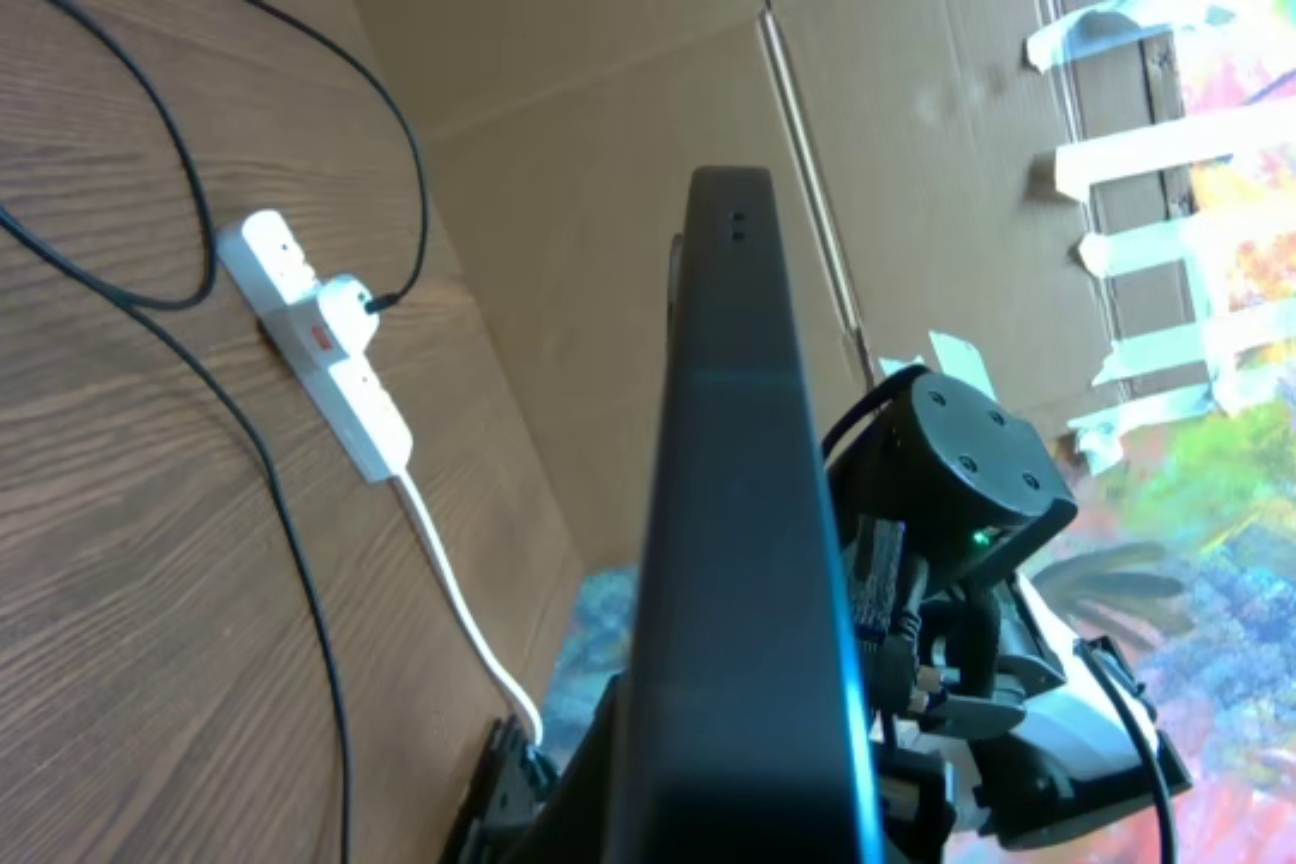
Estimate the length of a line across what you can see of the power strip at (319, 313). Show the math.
Real size ~ 19.9 cm
Edges: (254, 214), (409, 450)
Apparent size = sqrt((409 - 254)**2 + (450 - 214)**2) = 282 px
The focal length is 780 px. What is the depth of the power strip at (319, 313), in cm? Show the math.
Depth = focal length * real size / apparent size = 780 * 19.9 / 282 = 55.0 cm
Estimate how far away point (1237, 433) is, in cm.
100.5
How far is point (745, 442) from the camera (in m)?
0.08
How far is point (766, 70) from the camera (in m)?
0.89
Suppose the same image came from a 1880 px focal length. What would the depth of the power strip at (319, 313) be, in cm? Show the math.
Depth = focal length * real size / apparent size = 1880 * 19.9 / 282 = 132.7 cm
